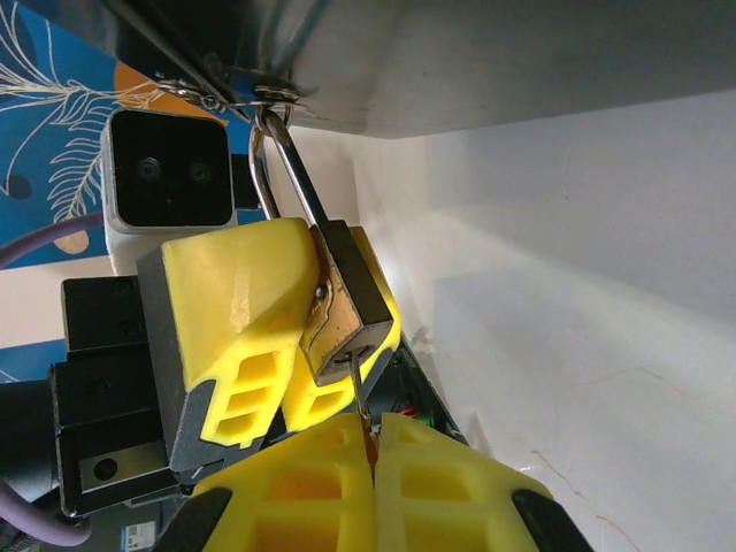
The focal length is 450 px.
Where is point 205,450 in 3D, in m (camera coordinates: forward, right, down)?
(0.113, -0.040, 0.044)

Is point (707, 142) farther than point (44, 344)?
No

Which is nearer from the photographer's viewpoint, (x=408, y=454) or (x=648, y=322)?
(x=408, y=454)

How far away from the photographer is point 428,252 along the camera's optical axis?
0.35 metres

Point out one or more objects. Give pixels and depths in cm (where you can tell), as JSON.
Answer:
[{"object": "brass padlock", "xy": [346, 304], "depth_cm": 8.6}, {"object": "thin key", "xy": [362, 407]}]

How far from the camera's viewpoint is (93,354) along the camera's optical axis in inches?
5.30

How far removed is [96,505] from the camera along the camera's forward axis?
127 millimetres

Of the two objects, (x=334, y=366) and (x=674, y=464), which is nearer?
(x=334, y=366)

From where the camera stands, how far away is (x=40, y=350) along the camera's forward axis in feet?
2.32

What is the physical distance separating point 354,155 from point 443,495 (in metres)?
0.61

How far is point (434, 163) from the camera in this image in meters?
0.30

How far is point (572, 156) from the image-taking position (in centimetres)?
15.4

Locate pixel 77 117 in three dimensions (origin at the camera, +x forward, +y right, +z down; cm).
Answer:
(62.9, -40.4, -22.1)

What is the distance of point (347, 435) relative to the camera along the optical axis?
8.1 cm

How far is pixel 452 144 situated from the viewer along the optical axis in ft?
0.86

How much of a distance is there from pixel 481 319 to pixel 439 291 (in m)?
0.07

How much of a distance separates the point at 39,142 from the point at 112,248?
618mm

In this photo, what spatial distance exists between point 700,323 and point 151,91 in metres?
0.71
